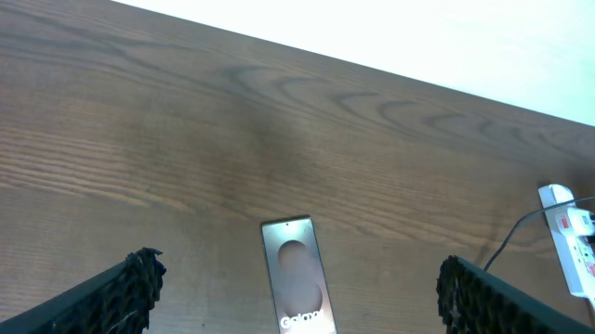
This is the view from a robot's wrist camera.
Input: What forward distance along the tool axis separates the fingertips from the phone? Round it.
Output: Around 10in forward.
